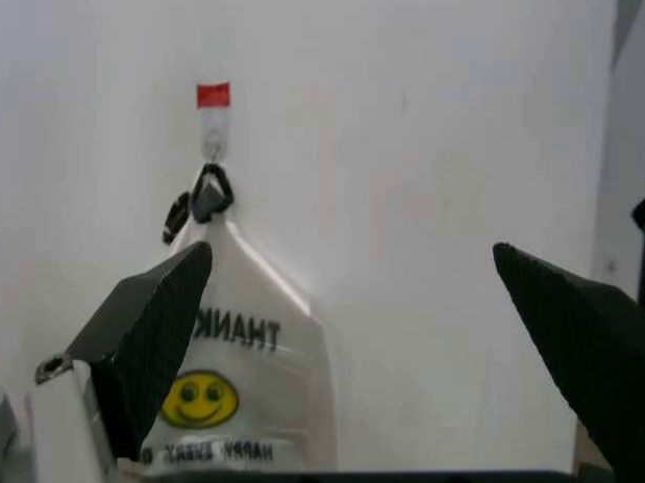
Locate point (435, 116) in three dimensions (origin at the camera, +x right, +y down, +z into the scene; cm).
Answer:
(14.8, -12.4, 45.1)

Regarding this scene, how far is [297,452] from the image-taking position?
0.491 m

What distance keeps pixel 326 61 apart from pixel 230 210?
0.205 meters

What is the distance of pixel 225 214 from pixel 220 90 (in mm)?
135

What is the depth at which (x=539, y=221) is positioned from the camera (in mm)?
444

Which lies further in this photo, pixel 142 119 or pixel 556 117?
pixel 142 119

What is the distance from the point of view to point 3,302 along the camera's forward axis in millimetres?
549

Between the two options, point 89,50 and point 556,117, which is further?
point 89,50

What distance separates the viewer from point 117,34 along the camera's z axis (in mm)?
498

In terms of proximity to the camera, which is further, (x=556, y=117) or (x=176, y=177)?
(x=176, y=177)

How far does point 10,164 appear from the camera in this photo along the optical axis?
20.96 inches

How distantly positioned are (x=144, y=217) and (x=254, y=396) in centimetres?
26.3

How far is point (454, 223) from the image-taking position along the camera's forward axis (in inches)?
17.97

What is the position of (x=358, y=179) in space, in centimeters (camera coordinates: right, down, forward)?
(5.0, -6.4, 46.8)

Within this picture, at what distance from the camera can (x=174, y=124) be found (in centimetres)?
49.6

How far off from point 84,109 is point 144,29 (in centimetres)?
13.3

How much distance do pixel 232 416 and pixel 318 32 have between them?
42.9 centimetres

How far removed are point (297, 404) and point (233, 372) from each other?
0.329 ft

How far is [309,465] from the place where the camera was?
0.485m

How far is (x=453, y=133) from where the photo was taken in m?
0.449

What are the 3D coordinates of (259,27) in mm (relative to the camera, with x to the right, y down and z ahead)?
(-87, -224, 472)
